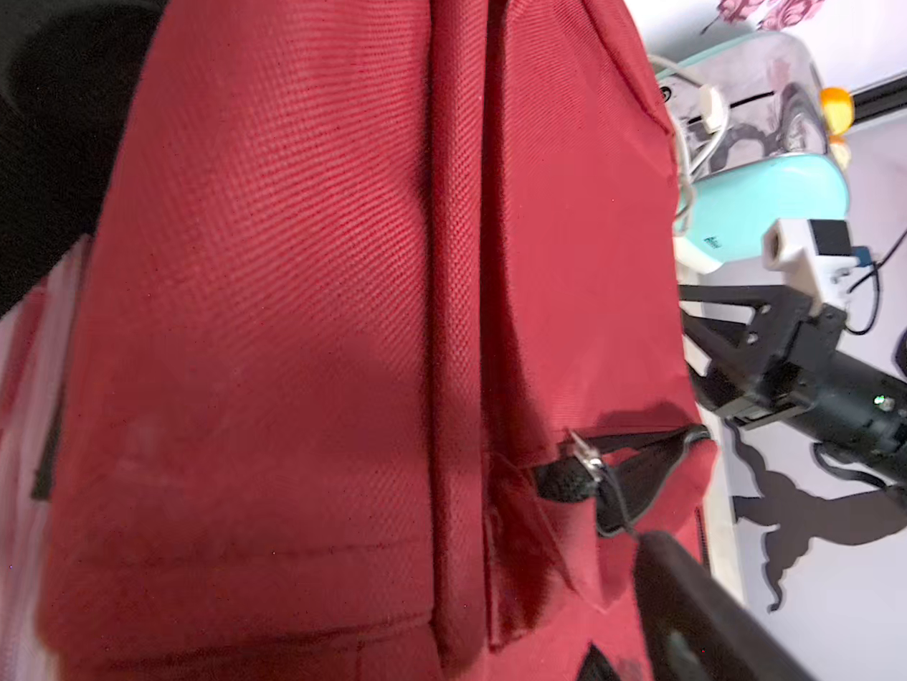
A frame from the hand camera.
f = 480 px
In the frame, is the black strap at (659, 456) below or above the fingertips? above
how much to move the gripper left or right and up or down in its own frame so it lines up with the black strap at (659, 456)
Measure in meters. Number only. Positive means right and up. [+0.099, -0.070]
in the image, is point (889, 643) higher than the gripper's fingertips no
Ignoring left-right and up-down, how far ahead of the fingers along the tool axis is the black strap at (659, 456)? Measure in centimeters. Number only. 10.0
